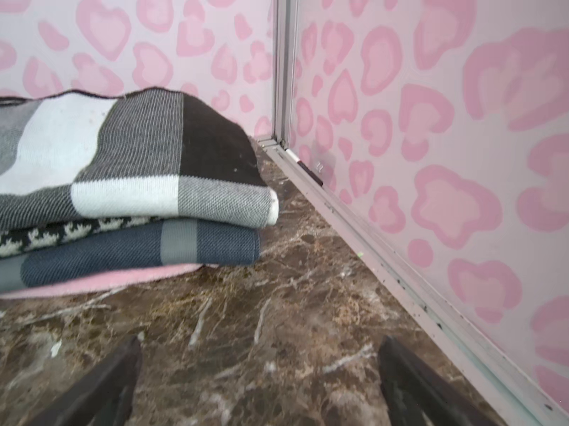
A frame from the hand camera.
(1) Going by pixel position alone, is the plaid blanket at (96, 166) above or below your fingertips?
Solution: Above
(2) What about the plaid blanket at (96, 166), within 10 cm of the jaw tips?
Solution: No
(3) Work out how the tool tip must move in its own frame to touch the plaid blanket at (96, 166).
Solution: 13.5 cm left, 3.3 cm up, 12.9 cm forward
